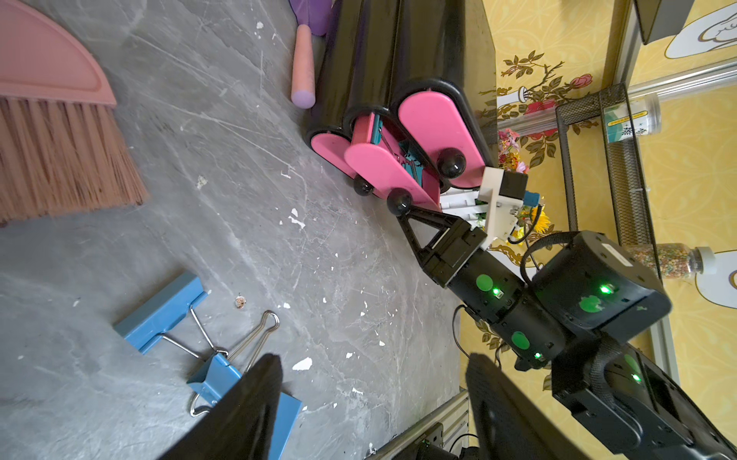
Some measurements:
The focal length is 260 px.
gripper lateral delta to the pink hand broom at (67,168): 0.177m left
the purple trowel forward distance from tips along the tool axis: 0.339m
left-right and up-down from the tool axis to the purple trowel: 0.069m left / 0.153m up
axial distance tip to the pink hand broom at (67,168): 0.085m
